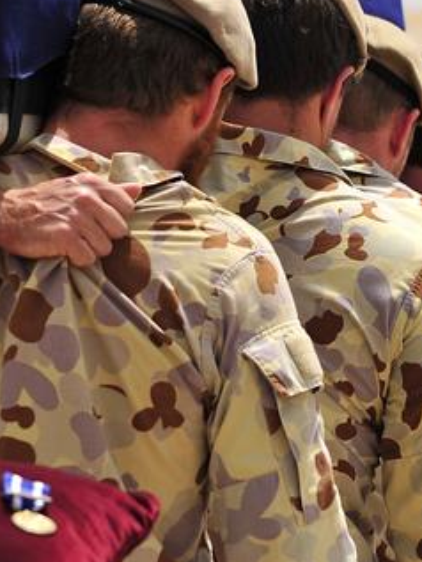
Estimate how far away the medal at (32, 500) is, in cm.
446.9
